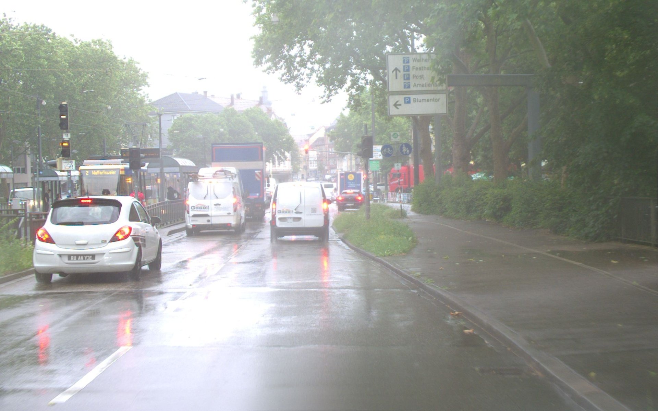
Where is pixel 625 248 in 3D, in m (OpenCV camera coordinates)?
(6.23, 0.97, 24.46)

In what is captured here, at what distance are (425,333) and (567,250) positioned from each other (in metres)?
12.7

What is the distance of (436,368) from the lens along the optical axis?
3604cm

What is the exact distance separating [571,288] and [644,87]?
11.6 m

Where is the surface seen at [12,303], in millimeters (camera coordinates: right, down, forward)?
(-5460, 1756, 20373)

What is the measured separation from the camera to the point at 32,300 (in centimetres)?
2080

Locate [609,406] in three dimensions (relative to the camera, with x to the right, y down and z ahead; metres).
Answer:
(1.91, 1.38, 7.93)

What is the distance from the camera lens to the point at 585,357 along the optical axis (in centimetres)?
1011

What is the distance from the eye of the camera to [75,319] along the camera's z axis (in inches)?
729

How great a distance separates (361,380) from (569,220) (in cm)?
2085

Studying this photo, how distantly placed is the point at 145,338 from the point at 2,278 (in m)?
2.57

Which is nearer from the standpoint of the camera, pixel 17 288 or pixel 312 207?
pixel 17 288

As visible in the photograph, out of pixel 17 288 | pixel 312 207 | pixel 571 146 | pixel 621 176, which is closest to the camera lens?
pixel 17 288

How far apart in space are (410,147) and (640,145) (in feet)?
94.3

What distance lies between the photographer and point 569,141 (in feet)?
82.6

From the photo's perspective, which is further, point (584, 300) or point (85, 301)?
point (85, 301)

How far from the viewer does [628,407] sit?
7.86 m

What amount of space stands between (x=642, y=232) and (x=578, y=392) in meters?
16.7

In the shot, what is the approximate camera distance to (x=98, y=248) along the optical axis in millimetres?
18520

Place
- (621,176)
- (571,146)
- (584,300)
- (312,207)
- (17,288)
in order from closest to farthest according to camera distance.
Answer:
1. (584,300)
2. (17,288)
3. (621,176)
4. (571,146)
5. (312,207)

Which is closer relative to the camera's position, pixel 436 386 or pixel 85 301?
pixel 85 301

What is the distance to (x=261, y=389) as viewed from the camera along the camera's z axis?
9079 millimetres

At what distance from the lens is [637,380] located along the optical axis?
28.9ft
